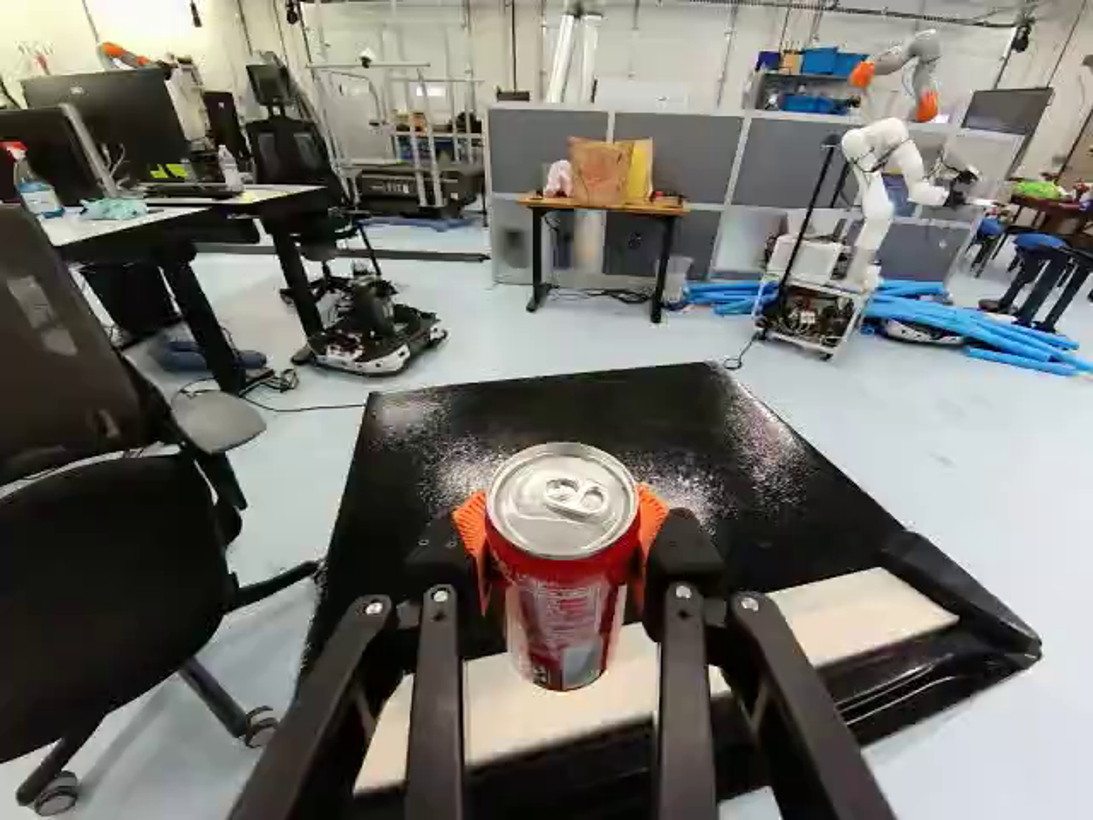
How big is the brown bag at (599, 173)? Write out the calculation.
Physical size ≈ 31.1 cm
Opposite edges: (572, 170), (626, 176)
Size in pixels = √((626 − 572)² + (176 − 170)²) = 54 px
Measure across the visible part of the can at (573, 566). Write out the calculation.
Physical size ≈ 4.6 cm
Opposite edges: (497, 566), (629, 566)
Size in pixels = 629 − 497 = 132 px
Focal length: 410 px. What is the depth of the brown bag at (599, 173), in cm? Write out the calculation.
Distance = focal length × physical size ÷ size in pixels = 410 × 31.1 ÷ 54 = 236.1 cm
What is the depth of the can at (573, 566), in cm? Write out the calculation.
Distance = focal length × physical size ÷ size in pixels = 410 × 4.6 ÷ 132 = 14.3 cm
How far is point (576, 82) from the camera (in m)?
3.020
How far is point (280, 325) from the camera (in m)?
2.574
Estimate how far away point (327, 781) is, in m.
0.088
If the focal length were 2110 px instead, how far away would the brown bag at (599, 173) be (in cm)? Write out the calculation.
Distance = focal length × physical size ÷ size in pixels = 2110 × 31.1 ÷ 54 = 1215.2 cm
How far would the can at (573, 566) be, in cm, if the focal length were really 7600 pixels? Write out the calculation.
Distance = focal length × physical size ÷ size in pixels = 7600 × 4.6 ÷ 132 = 264.8 cm
